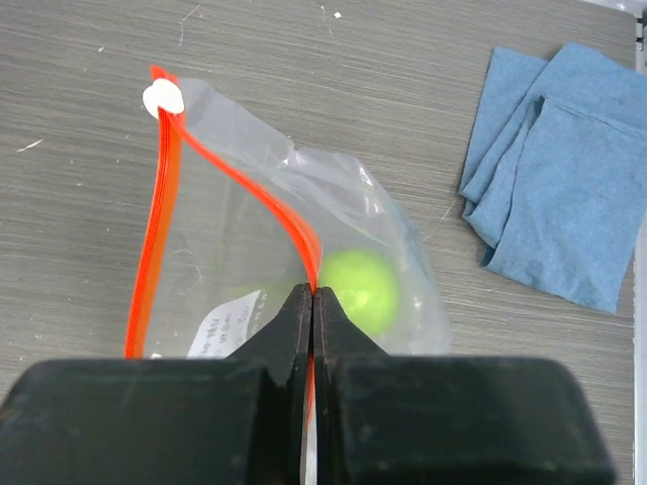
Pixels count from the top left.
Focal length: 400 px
Tell me how far into the scene point 286,97 sits, measured from the camera.
A) 91.9 centimeters
B) 43.4 centimeters
B

Judge whether point 96,282 lies more than 80 centimeters away from the camera.
A) No
B) Yes
A

I want the one farther from the camera, point 301,356 or point 589,46.
A) point 589,46
B) point 301,356
A

How far away from the viewer does point 458,233 sit?
A) 43.8 centimeters
B) 23.3 centimeters
A

Tell me the distance from the viewpoint to point 475,114.
A) 96.8 centimeters
B) 67.1 centimeters
C) 46.5 centimeters
C

I need the actual distance from point 458,233 to point 96,282, not the on-screen one.
A) 72.1 centimeters
B) 37.4 centimeters
C) 10.1 centimeters
D) 19.4 centimeters
B

Need depth of point 85,284 from the camera.
A) 67.4 centimeters
B) 121.4 centimeters
C) 37.4 centimeters
D) 218.7 centimeters
C

Report the point-to-point distance between point 301,356 and point 475,114.
A) 22.1 centimeters
B) 31.9 centimeters
C) 46.0 centimeters
C

